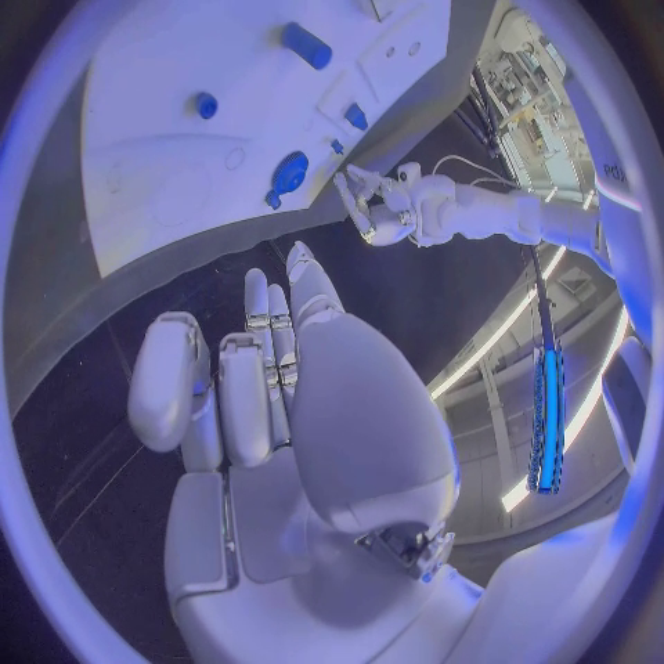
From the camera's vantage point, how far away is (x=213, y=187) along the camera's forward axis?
161 millimetres

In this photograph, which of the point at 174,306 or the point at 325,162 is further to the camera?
the point at 174,306

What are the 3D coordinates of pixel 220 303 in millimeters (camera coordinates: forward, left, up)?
(712, 439, 92)

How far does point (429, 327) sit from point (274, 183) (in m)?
1.027

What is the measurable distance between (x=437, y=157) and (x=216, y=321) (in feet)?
3.348

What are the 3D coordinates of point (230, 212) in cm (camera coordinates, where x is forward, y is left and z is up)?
(21.7, 13.0, 13.0)

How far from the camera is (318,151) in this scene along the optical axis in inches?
9.56

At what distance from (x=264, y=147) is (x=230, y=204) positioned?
2.93 inches

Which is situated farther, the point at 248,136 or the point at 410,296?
the point at 410,296

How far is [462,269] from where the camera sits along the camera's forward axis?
2.655 feet

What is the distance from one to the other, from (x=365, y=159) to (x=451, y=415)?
340.4 centimetres

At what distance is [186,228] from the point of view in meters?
0.173

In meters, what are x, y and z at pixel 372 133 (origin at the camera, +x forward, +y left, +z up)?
(0.294, -0.097, 0.323)

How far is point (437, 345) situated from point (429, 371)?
16.9 cm

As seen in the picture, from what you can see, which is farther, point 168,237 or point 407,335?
point 407,335

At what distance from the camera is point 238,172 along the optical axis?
0.562ft

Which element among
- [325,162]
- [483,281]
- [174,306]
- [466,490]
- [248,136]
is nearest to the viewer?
[248,136]

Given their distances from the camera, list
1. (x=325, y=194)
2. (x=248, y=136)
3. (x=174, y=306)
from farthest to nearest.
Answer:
1. (x=174, y=306)
2. (x=325, y=194)
3. (x=248, y=136)

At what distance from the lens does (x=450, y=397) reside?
2.733 metres

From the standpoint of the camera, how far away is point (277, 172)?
216 mm

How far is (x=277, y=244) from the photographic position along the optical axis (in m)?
0.903

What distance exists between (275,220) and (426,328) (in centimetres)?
96.1

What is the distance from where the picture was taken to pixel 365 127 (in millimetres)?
219
